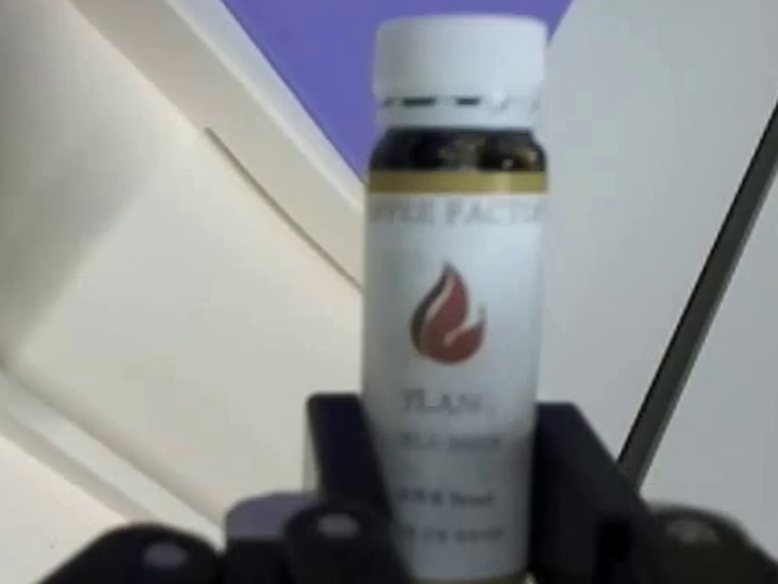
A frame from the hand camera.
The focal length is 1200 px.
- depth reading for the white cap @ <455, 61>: 14.7cm
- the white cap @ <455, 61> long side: 2.1cm
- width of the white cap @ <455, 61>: 1.3cm
